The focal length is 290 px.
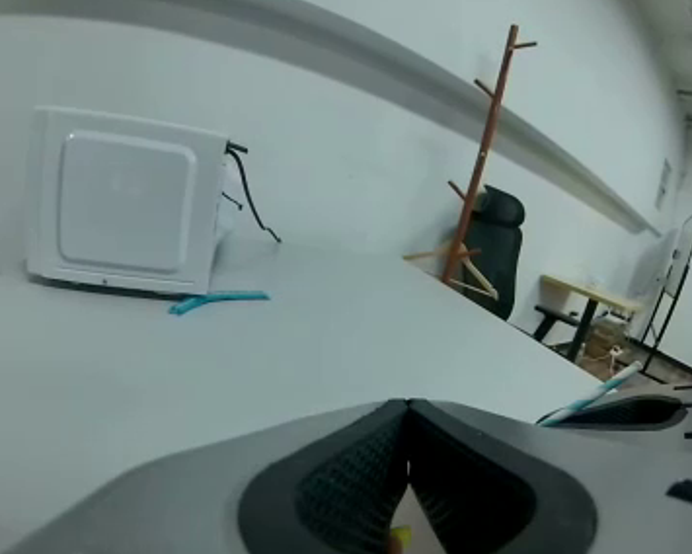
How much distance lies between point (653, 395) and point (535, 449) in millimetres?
160

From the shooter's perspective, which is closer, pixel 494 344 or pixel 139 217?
pixel 139 217

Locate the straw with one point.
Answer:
[601,391]

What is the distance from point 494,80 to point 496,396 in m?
1.21

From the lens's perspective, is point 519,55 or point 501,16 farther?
point 519,55

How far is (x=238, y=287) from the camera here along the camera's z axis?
0.55m

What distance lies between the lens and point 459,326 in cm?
57.5

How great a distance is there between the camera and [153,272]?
413 millimetres

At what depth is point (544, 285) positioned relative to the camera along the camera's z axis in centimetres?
173.7

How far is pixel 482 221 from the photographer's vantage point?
4.167ft

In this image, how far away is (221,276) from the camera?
0.58 meters

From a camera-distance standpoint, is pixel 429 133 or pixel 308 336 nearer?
pixel 308 336

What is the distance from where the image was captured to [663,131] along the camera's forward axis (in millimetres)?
1606

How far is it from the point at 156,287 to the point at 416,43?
1.04 m

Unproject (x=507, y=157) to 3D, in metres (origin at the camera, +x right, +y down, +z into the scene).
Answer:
(0.799, -0.609, 1.260)

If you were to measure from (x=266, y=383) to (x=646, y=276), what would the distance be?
430.0 cm

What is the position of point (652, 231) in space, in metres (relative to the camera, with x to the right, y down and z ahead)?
(3.316, -0.468, 2.143)

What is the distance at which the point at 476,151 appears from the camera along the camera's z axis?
3.930ft
